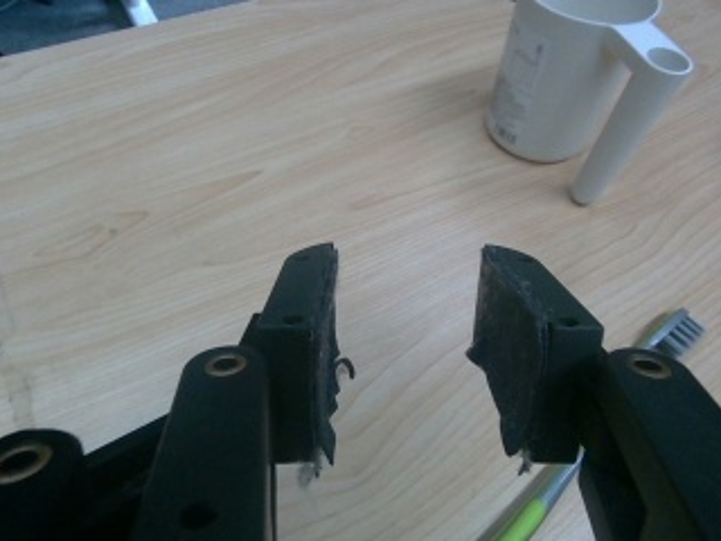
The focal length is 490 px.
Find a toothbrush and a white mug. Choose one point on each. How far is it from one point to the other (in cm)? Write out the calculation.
Toothbrush: at (672, 332), depth ≈ 24.7 cm
White mug: at (575, 39), depth ≈ 25.5 cm
Gap across the image ≈ 15.9 cm
Depth gap = 25.5 − 24.7 = 0.8 cm
Total distance = √(gap across the image² + depth gap²) = √(15.9² + 0.8²) = 15.9 cm
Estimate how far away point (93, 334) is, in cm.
23.9
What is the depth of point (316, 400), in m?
0.078
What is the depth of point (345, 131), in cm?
33.4
